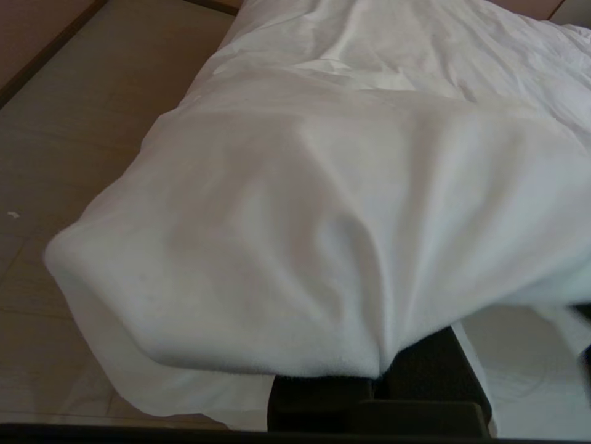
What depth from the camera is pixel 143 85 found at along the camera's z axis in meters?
1.588

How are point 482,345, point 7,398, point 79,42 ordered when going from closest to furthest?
1. point 482,345
2. point 7,398
3. point 79,42

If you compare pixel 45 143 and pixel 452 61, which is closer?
pixel 452 61

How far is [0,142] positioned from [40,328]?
638mm

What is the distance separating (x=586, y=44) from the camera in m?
1.477

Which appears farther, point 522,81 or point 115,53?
point 115,53

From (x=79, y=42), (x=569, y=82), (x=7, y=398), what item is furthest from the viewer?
(x=79, y=42)

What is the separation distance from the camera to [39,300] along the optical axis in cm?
93.2

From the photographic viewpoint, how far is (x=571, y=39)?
150.9 centimetres

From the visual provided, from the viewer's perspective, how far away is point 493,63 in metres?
0.970

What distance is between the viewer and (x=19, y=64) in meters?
1.364

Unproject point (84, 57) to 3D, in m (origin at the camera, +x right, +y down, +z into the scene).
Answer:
(-0.812, -0.636, 1.597)

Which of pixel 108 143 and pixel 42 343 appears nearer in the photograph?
pixel 42 343

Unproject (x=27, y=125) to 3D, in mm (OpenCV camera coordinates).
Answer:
(-825, -297, 1284)

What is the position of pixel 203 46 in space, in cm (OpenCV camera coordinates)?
(-43.0, -82.4, 191.7)

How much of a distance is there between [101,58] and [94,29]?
0.739 feet

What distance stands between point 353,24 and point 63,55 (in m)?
1.240

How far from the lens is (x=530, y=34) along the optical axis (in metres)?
1.350

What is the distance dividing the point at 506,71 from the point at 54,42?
1565 millimetres

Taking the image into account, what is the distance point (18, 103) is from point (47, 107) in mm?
79

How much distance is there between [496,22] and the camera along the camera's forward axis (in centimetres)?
131.9

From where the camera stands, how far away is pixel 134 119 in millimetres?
1442

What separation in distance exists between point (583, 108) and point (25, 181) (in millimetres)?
1499
